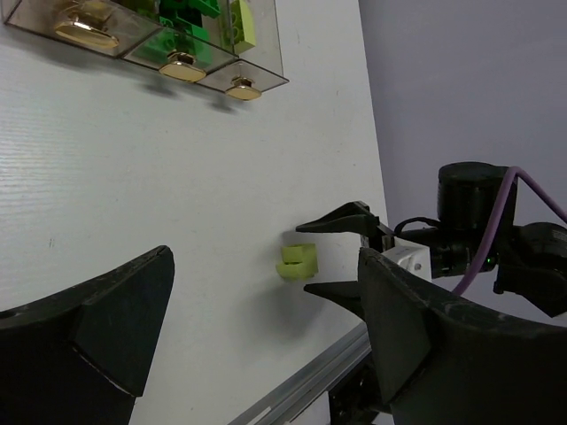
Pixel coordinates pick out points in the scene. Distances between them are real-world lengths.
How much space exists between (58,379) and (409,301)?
0.083 m

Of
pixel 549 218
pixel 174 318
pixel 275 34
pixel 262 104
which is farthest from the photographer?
pixel 549 218

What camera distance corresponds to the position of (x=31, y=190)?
232mm

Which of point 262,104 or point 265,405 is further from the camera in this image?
point 262,104

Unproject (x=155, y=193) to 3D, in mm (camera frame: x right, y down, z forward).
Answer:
(-108, -20, 308)

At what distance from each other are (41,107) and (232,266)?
0.221m

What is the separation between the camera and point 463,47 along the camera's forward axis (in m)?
0.694

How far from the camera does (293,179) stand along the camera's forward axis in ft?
1.587

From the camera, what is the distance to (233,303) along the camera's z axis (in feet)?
1.214

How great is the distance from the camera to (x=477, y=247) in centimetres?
35.1

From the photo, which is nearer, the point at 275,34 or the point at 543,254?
the point at 543,254

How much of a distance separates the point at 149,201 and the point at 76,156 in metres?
0.067

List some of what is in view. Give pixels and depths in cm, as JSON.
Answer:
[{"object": "gold-coloured knob", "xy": [183, 67], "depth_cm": 29.1}]

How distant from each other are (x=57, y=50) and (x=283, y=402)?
422 mm

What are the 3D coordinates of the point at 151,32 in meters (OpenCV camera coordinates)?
(-0.093, -0.135, 0.254)

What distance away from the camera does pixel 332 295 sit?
16.17 inches

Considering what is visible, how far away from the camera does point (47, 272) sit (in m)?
0.235

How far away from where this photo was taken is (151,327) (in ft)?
0.410
